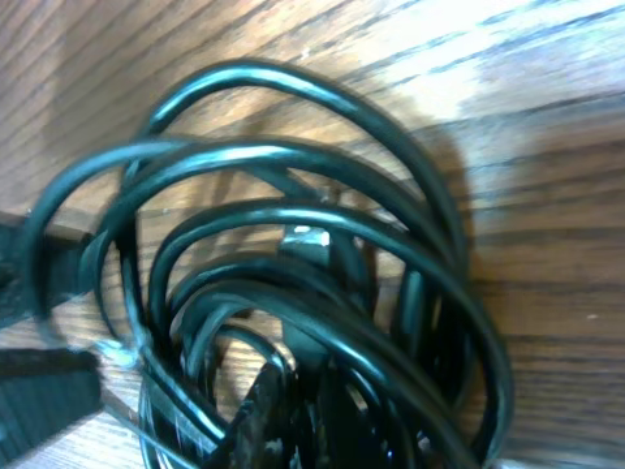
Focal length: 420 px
[INFO] depth reading for pixel (448, 335): 8.1 centimetres
[INFO] pixel (156, 440) observed depth: 12.0 centimetres
[INFO] distance from camera to pixel (283, 356): 10.3 centimetres
[INFO] measured depth of pixel (534, 116): 7.2 centimetres
[INFO] pixel (150, 85) depth estimate: 11.7 centimetres
[INFO] pixel (59, 35) z-depth: 13.4 centimetres
